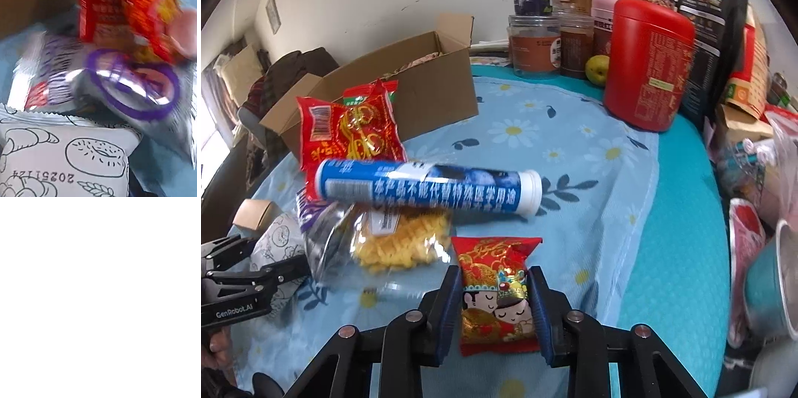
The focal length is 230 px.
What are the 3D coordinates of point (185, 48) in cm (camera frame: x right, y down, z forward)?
(4.7, -2.6, 11.3)

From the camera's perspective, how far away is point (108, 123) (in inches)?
4.63

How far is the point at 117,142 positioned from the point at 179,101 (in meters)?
0.038

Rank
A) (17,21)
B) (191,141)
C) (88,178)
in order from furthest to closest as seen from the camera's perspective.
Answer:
(17,21)
(191,141)
(88,178)

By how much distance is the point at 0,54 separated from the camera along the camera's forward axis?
161 millimetres

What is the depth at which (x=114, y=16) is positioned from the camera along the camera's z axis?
156mm

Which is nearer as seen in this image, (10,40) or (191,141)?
(191,141)

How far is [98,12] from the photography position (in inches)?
5.91

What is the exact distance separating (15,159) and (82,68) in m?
0.050

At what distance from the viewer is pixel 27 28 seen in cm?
18.2

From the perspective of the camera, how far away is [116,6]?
6.05 inches

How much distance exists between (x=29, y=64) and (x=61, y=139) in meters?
0.046

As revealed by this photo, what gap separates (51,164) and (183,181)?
0.095 meters

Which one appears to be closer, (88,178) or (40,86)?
(88,178)

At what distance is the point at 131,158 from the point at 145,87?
0.168 feet

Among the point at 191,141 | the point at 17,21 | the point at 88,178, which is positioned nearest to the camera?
the point at 88,178

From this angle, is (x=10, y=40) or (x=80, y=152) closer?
(x=80, y=152)

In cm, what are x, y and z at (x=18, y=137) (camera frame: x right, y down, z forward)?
(-3.3, 1.6, 8.9)

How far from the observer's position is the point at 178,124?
0.106m

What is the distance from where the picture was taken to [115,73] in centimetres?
10.6

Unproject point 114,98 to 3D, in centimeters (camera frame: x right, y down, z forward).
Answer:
(0.8, 0.0, 10.8)

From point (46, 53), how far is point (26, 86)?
0.020 meters

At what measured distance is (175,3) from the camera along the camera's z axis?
14.3 centimetres
